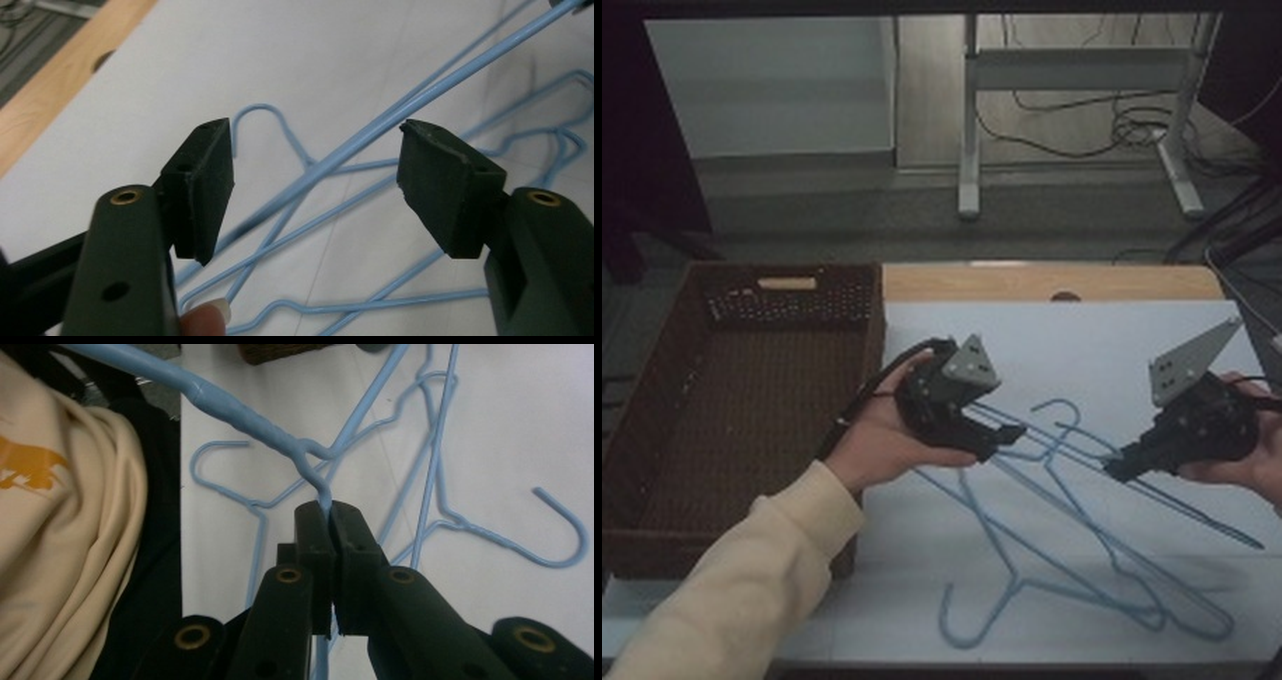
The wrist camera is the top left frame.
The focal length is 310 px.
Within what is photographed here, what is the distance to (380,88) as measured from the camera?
292mm

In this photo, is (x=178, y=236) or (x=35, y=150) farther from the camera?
(x=35, y=150)

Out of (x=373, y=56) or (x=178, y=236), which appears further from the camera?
(x=373, y=56)

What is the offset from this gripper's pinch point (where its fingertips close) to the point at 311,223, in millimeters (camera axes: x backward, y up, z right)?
(-131, -48, 7)

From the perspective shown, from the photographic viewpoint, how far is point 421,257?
0.221 m

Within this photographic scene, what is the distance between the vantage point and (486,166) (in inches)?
3.07

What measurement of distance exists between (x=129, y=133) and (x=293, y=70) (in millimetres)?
172

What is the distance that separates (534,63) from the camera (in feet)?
0.947

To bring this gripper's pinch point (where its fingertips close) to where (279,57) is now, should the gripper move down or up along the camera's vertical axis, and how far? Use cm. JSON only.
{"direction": "up", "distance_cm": 11.2}

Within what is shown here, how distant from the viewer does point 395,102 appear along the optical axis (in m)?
0.283

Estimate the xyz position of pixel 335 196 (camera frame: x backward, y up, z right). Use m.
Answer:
(-0.247, -0.023, 0.031)

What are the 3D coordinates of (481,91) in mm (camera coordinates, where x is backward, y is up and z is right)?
(-280, 71, 171)

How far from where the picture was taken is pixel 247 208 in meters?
0.248

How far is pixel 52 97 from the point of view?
13.69 inches

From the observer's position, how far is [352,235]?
23.2 cm

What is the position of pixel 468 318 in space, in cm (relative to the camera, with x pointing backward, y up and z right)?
(-20.1, -10.0, 11.5)

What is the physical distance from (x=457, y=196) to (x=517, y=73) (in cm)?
28.0

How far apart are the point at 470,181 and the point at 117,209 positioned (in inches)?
3.39

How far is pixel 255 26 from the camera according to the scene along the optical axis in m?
0.346

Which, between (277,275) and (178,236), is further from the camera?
(277,275)

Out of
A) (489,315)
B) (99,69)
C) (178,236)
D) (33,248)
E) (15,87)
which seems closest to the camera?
(178,236)

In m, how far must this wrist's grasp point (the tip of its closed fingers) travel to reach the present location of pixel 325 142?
0.165

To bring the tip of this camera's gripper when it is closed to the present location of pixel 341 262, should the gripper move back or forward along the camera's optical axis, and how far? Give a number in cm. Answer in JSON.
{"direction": "forward", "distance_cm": 11.6}

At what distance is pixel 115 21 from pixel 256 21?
0.661 feet

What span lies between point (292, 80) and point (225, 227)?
0.158 metres

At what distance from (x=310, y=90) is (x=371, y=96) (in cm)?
5.9

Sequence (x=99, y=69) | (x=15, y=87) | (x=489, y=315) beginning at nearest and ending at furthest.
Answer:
1. (x=489, y=315)
2. (x=99, y=69)
3. (x=15, y=87)
